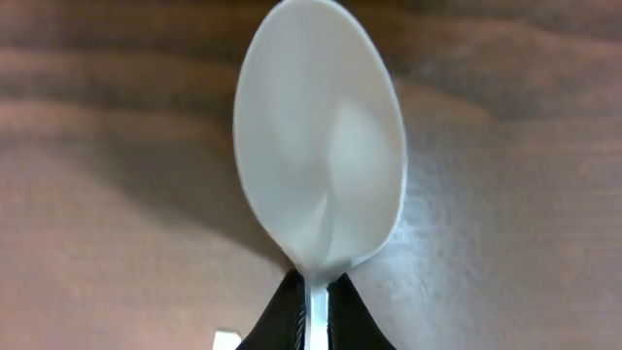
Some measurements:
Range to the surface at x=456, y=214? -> ~8.7 cm
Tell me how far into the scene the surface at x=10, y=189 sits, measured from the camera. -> ~8.0 cm
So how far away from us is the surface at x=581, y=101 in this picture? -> ~7.0 cm
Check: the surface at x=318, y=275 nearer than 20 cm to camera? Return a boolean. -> true
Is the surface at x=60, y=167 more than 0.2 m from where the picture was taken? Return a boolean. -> false
